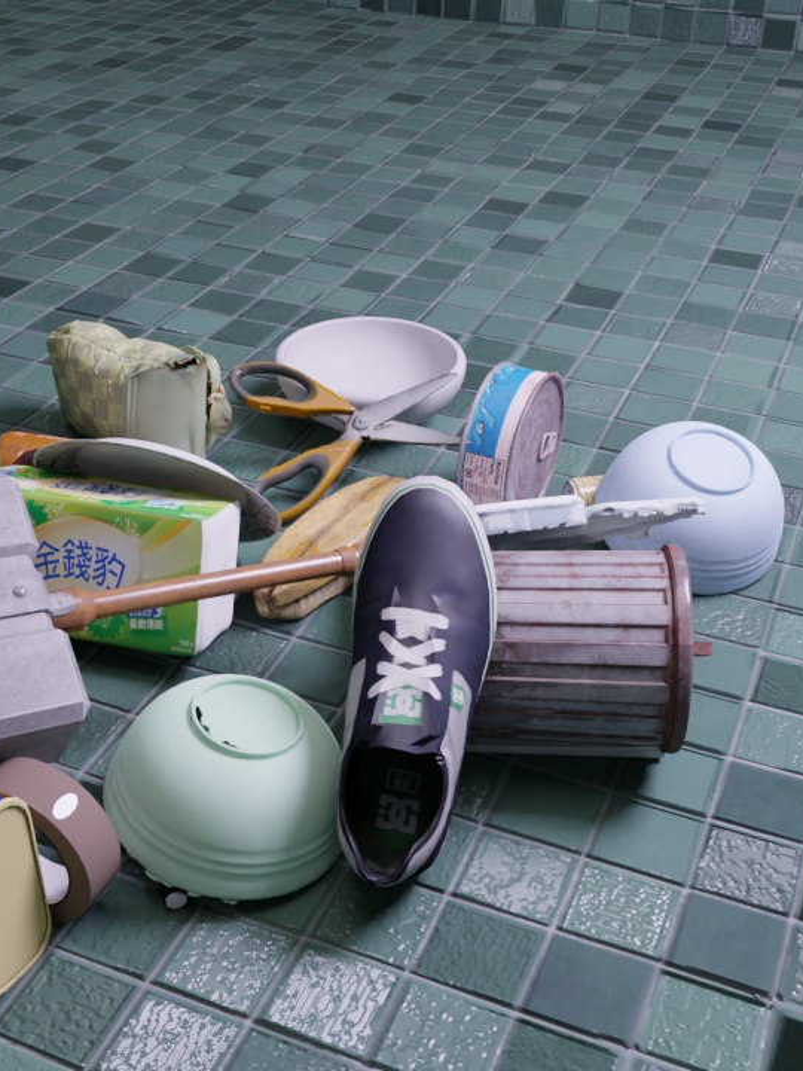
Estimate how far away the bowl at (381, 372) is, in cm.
126.9
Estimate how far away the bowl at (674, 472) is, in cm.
106.2
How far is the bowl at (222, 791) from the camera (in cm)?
80.9
